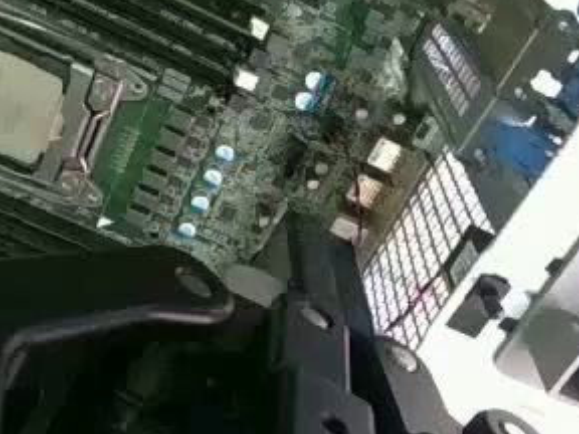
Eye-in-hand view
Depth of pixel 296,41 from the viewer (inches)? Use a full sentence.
Looking through the camera, pixel 296,41 is about 13.2 in away.
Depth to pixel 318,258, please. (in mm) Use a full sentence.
The z-distance from the camera to pixel 318,258 is 154 mm.
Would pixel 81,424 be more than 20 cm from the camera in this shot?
no
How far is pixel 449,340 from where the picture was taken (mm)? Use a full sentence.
Measured from the camera, pixel 449,340 is 218 mm away.
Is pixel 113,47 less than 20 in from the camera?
yes
